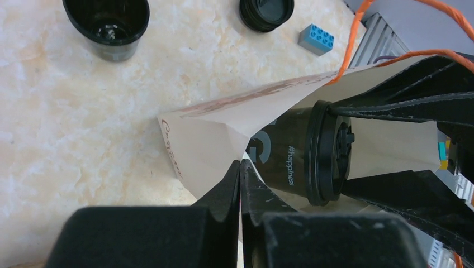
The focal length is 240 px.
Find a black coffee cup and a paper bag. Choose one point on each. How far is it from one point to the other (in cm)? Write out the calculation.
Black coffee cup: pixel (298, 149), depth ≈ 17.9 cm
Paper bag: pixel (227, 125), depth ≈ 15.9 cm
Offset in the image plane ≈ 5.4 cm
Depth offset = 17.9 - 15.9 = 2.0 cm
Distance = √(offset in the image plane² + depth offset²) = √(5.4² + 2.0²) = 5.8 cm
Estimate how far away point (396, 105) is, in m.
0.149
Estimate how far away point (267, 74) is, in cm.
48.6
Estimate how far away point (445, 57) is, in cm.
15.2
